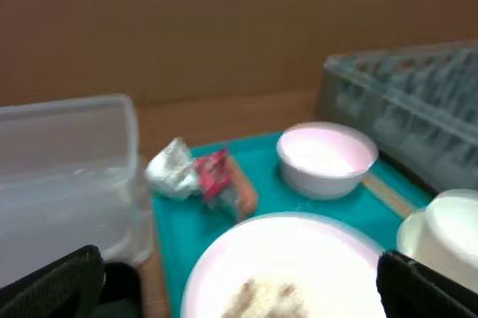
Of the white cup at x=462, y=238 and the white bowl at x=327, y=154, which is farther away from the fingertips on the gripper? The white bowl.
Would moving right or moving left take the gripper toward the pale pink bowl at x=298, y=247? Right.
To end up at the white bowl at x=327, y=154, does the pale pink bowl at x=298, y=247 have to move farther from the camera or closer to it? Farther.
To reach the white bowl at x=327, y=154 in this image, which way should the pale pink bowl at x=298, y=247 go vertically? Up.
